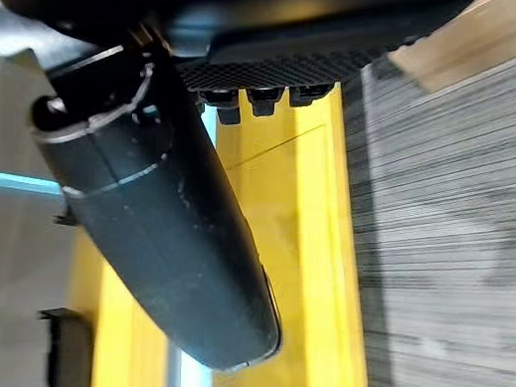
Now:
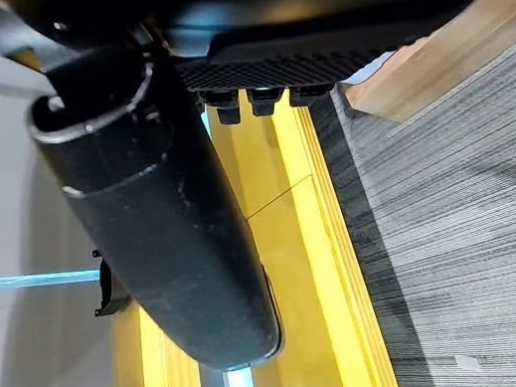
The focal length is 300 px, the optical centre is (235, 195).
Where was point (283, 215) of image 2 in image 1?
[281, 166]
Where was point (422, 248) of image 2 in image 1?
[415, 227]
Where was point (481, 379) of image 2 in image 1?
[442, 363]
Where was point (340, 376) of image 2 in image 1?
[304, 335]
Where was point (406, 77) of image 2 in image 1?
[462, 33]
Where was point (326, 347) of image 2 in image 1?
[296, 305]
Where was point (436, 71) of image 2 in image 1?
[497, 34]
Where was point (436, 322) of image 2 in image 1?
[410, 302]
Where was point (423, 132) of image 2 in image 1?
[451, 108]
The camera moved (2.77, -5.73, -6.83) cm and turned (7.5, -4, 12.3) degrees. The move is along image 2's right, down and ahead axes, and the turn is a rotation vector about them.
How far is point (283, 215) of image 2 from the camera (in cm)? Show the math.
In image 1: (281, 166)
Lens distortion: small
Without the rotation = (281, 166) rotated by (-7.5, 4, -12.3) degrees = (299, 194)
Shift in y = 194 - 215 = -21 px
Pixels from centre = 194 - 195 = -1 px
Depth = (focal length · move down - pixels from centre · move ahead) / shift = (300 · (-5.73) - (-1) · (-6.83)) / (-21) = (-1719 - 6.83) / (-21) = -1725.83 / (-21) = 82.2 cm
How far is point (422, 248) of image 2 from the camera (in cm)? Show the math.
In image 1: (415, 227)
Lens distortion: small
Without the rotation = (415, 227) rotated by (-7.5, 4, -12.3) degrees = (455, 225)
Shift in x = 455 - 422 = 33 px
Pixels from centre = 455 - 235 = 220 px
Depth = (focal length · move right - pixels from centre · move ahead) / shift = (300 · 2.77 - 220 · (-6.83)) / 33 = (831 - (-1502.6)) / 33 = 2333.6 / 33 = 70.7 cm
